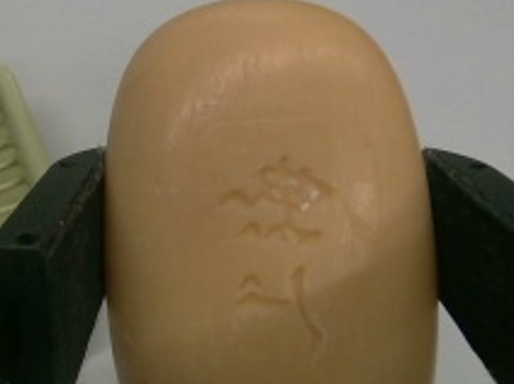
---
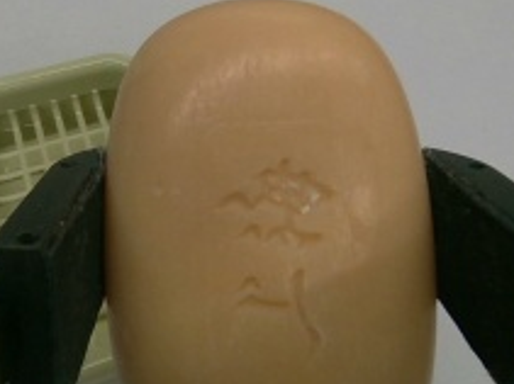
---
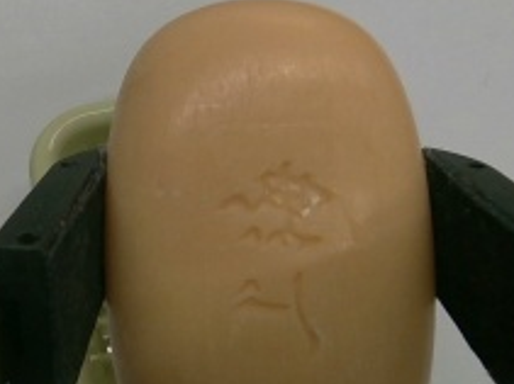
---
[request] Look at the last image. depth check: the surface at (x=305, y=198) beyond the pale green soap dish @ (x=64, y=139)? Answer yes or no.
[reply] no
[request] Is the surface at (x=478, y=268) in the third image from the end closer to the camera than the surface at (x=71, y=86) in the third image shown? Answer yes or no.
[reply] yes
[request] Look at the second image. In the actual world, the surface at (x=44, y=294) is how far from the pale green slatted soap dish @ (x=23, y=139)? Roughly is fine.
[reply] 16 cm
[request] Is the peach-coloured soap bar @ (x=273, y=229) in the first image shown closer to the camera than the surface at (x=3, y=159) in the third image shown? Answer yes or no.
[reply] yes
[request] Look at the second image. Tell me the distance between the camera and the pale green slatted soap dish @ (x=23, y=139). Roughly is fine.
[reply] 21 cm
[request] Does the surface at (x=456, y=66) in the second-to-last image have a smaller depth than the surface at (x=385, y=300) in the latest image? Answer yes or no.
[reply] no
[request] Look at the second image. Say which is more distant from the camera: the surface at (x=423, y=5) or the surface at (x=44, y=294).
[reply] the surface at (x=423, y=5)
